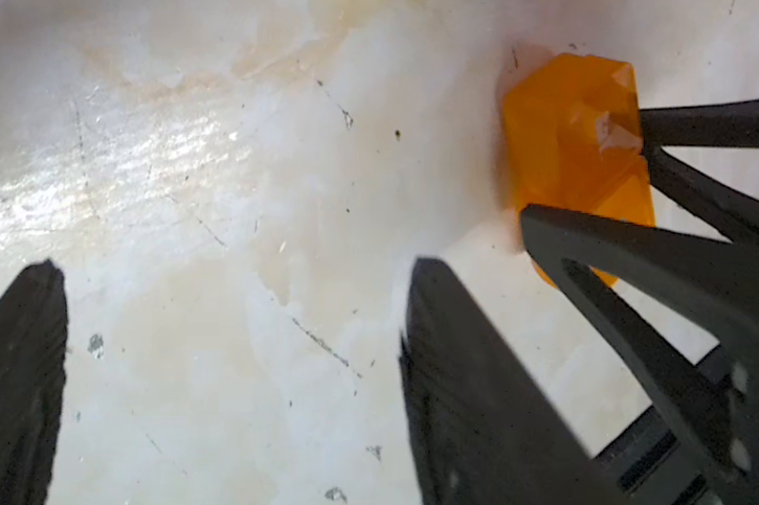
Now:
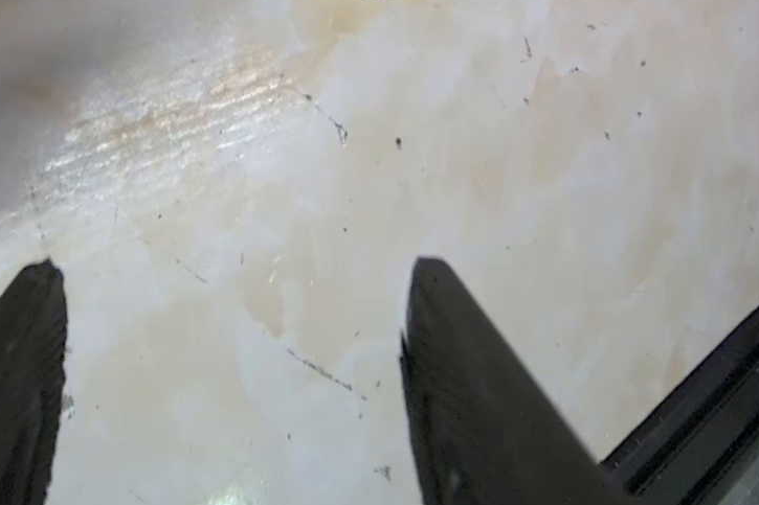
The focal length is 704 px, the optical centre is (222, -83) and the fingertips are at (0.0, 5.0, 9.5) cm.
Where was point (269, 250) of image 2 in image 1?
[280, 221]
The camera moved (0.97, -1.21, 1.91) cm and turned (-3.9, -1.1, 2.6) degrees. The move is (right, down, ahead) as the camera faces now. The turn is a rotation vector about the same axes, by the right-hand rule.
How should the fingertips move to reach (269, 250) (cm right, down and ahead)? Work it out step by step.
Match in image 1: (280, 221)
Lens distortion: small
With the camera's turn undone = (280, 221) rotated by (3.9, 1.1, -2.6) degrees = (304, 163)
Disparity in y = 163 - 250 = -87 px
Pixels from centre = 163 - (-83) = 246 px
Depth = (focal length * move down - pixels from centre * move ahead) / disparity = (704 * (-1.21) - 246 * 1.91) / (-87) = (-851.84 - 469.86) / (-87) = -1321.7 / (-87) = 15.2 cm
Right of the camera ~ 1.0 cm
Down from the camera ~ 6.7 cm
From the fingertips = (right, down, depth) - fingertips = (1.0, 6.7, 15.2) - (0.0, 5.0, 9.5) = (1.0, 1.7, 5.7) cm
Would the fingertips close on that exact spot? no
